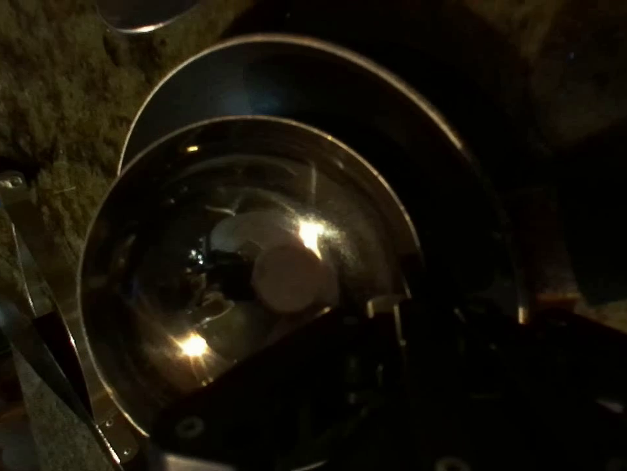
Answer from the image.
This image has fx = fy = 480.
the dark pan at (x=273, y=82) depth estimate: 19.6 centimetres
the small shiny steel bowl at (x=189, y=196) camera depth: 20.2 centimetres
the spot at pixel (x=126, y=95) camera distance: 28.4 centimetres
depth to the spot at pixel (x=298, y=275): 21.1 centimetres
